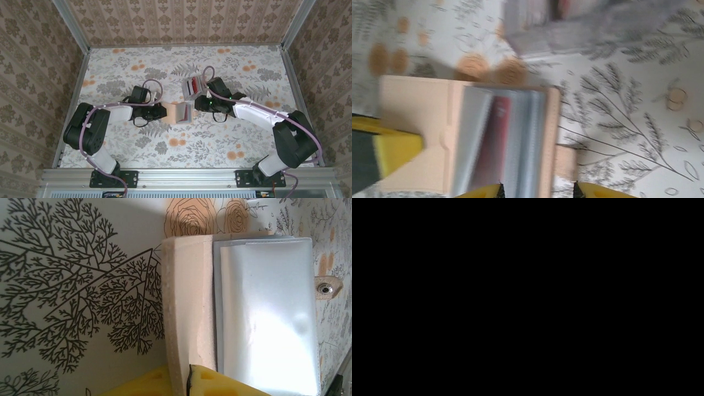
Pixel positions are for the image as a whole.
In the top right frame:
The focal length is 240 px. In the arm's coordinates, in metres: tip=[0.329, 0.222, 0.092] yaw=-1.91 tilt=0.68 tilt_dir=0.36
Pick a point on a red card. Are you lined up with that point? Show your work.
Red card: at (499, 133)
Going straight down, the gripper lands at: (592, 160)
Gap right in the picture ≈ -0.055 m
Gap up in the picture ≈ 0.020 m
Picture right, in the arm's axes = (cos(yaw), sin(yaw)) = (cos(-1.91), sin(-1.91)) = (-0.333, -0.943)
Picture up, in the arm's axes = (-sin(yaw), cos(yaw)) = (0.943, -0.333)
Move = gap right × picture right + gap up × picture up = -0.055 × (-0.333, -0.943) + 0.020 × (0.943, -0.333) = (0.037, 0.045) m
Target = tip + move = (0.329, 0.222) + (0.037, 0.045) = (0.366, 0.267) m
Distance to move = √(0.037² + 0.045²) = 0.058 m
Lined up (within 0.02 m)? 0.058 ≥ 0.02, so no
